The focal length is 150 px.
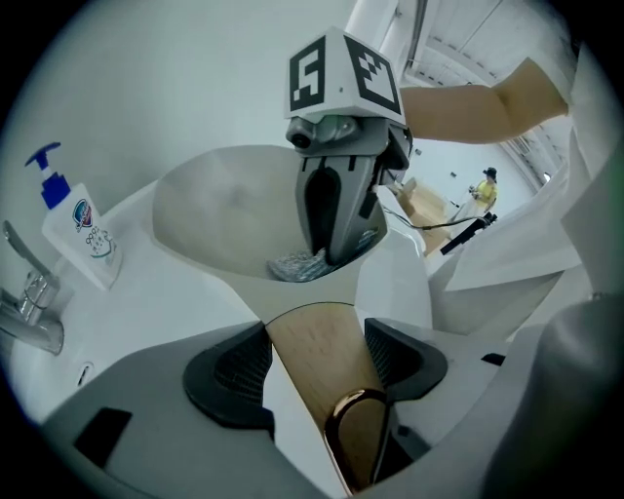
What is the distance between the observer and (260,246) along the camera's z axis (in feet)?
0.704

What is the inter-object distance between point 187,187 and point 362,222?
0.786 feet

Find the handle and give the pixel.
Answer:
(311, 332)

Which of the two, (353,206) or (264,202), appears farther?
(264,202)

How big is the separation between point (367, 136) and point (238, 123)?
52.0cm

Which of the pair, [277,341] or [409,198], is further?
[409,198]

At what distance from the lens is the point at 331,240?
13.3 cm

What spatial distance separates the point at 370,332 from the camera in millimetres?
75

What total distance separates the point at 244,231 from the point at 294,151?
199 mm

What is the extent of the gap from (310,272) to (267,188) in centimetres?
22.5

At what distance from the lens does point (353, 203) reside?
0.111 meters

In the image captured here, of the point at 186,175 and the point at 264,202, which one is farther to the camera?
the point at 264,202

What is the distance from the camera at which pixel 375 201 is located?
12.3cm

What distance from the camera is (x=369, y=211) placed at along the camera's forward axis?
0.124 metres

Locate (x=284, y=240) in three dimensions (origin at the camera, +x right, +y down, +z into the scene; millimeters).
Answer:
(-50, -14, 235)

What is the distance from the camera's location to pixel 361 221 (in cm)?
12.5

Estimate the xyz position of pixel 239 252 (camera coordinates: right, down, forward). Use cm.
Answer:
(-10.7, 0.6, 19.5)

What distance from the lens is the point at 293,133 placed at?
0.349ft
